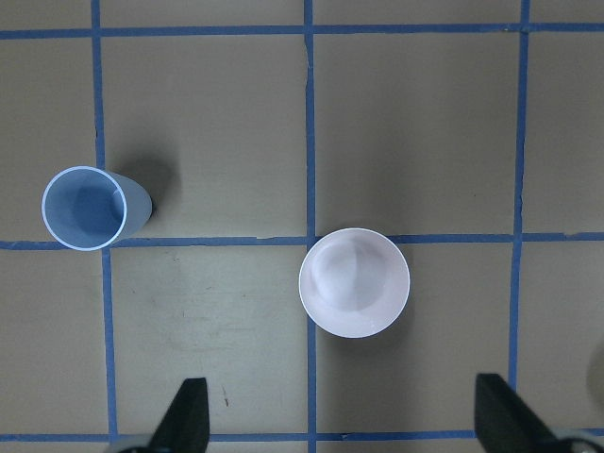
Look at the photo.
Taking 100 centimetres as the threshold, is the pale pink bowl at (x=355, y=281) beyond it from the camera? nope
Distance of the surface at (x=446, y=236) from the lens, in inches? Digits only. 19.9
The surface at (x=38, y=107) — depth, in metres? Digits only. 0.495
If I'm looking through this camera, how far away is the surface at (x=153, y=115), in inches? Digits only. 19.5
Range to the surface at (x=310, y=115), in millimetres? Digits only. 496
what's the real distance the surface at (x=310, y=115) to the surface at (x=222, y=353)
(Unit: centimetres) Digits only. 29.5
